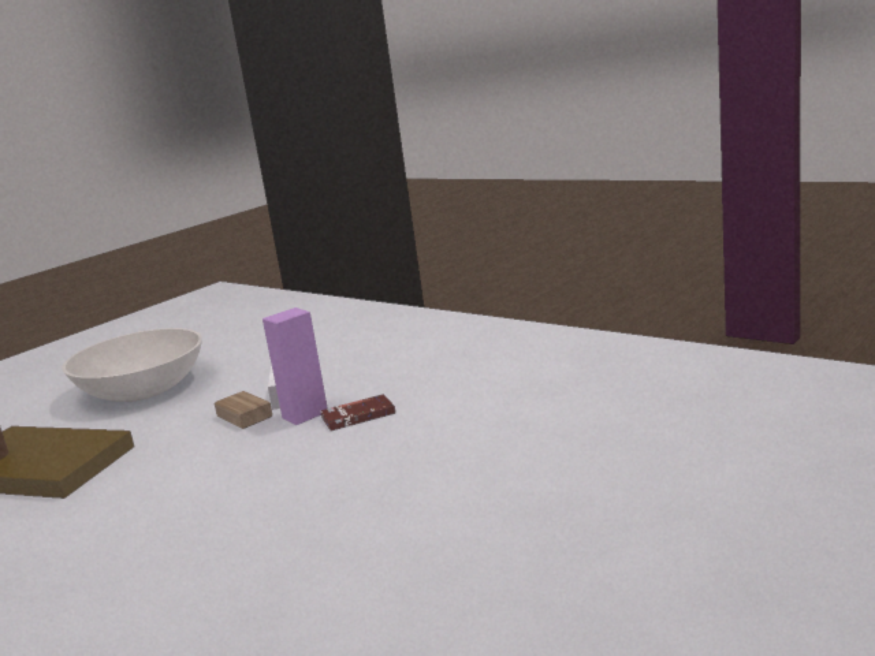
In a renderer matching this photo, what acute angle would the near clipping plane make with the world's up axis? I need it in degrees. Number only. 19
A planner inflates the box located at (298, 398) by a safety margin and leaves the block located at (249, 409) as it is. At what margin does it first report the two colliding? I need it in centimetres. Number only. 1
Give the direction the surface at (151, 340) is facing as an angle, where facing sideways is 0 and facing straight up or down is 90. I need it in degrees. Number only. 25
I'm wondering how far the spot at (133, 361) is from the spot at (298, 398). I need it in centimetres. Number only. 26
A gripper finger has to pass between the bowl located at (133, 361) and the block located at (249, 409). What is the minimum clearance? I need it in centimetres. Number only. 7
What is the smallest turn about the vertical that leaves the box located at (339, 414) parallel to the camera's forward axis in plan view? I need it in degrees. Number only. 71
